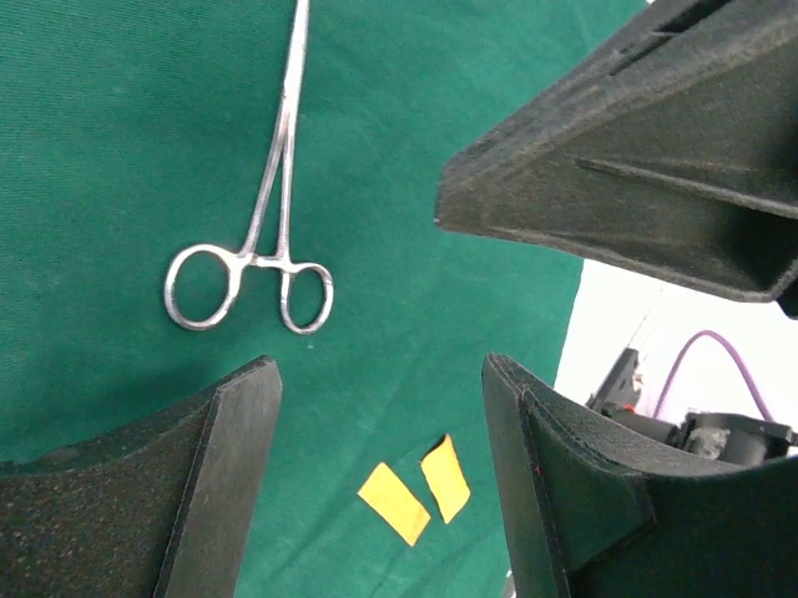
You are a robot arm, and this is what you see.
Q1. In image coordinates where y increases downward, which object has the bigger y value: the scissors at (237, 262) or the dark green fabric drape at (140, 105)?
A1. the scissors

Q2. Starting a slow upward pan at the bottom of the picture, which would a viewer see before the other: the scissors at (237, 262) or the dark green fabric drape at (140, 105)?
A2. the scissors

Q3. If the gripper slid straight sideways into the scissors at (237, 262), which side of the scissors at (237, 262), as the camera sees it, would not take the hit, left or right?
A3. left

